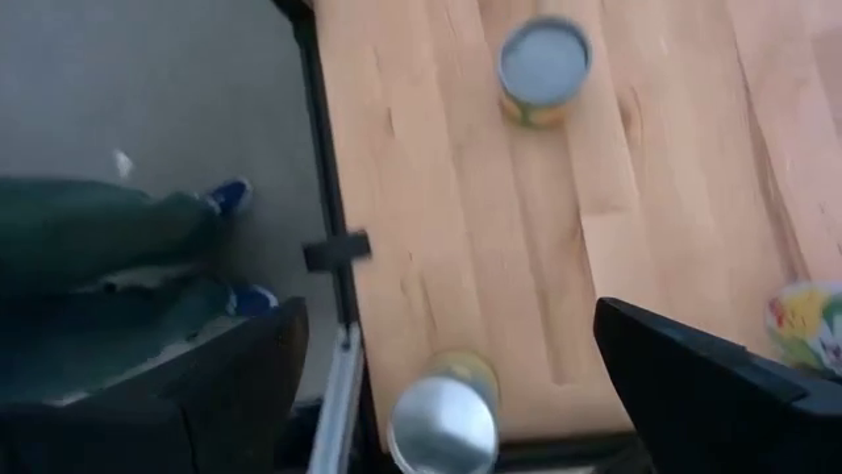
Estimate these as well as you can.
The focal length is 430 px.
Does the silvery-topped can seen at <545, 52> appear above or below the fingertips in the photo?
above

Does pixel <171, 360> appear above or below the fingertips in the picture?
below

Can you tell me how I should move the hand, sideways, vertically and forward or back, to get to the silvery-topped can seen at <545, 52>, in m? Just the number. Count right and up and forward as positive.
(0.079, 0.074, 0.231)

